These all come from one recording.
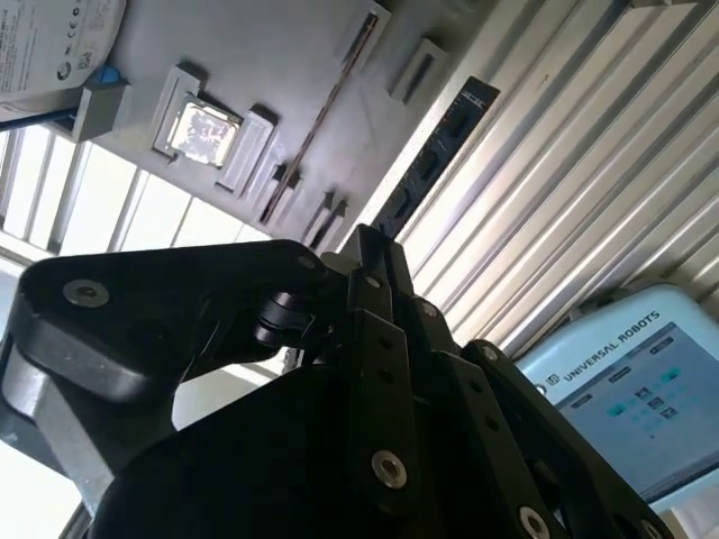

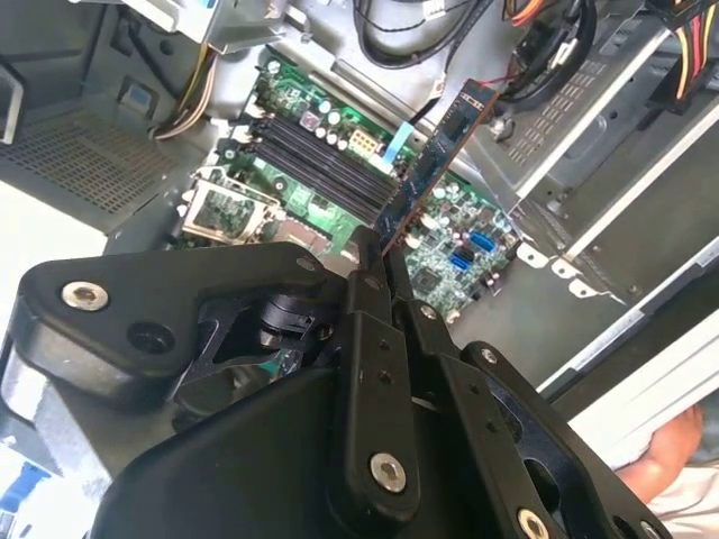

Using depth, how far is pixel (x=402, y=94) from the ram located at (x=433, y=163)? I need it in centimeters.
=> 20.9
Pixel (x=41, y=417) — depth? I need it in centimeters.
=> 6.8
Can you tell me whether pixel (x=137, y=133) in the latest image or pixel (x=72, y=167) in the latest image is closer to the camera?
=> pixel (x=72, y=167) in the latest image
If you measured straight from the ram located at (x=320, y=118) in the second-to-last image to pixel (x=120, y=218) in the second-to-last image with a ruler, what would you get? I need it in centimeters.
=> 16.3
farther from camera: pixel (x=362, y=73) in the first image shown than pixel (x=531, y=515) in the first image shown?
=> yes
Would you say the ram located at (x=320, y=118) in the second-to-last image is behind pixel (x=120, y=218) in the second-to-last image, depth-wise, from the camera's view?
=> no
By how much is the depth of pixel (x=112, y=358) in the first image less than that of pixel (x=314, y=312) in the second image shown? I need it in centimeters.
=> 4.7
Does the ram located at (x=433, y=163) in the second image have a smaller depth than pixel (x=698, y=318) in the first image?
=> yes
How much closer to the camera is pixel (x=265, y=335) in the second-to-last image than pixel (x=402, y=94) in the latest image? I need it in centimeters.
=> 21.9
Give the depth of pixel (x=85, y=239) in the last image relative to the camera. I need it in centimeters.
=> 21.8
